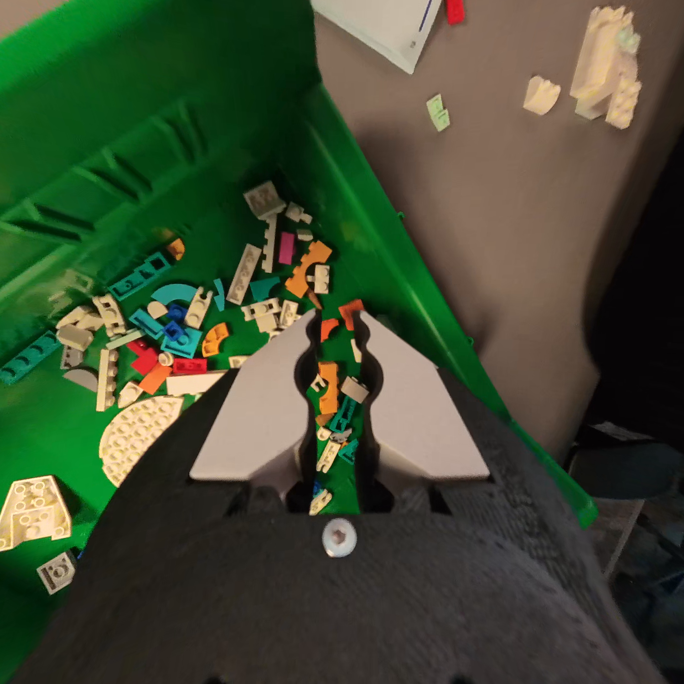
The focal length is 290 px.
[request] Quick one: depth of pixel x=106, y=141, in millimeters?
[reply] 72 mm.
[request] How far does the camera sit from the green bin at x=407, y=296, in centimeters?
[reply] 13.8 cm.
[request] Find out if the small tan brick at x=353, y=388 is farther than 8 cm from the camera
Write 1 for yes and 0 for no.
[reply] 1
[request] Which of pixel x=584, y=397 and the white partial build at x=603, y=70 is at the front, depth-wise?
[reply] The white partial build at x=603, y=70.
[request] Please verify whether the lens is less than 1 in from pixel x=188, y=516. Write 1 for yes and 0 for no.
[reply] 0
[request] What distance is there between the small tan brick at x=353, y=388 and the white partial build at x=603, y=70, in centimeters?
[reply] 25.1 cm.
